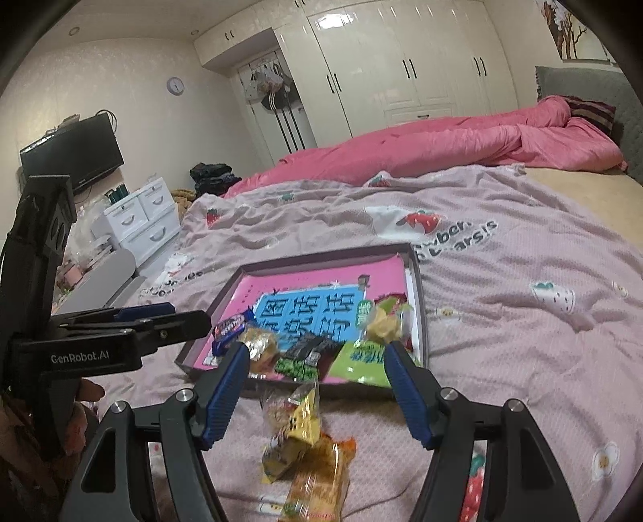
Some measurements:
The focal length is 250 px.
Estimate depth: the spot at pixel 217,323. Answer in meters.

0.364 m

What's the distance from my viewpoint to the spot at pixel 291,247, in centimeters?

49.2 cm

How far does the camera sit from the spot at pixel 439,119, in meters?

1.088 m

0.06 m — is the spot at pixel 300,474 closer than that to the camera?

No

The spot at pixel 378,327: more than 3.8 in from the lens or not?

Yes

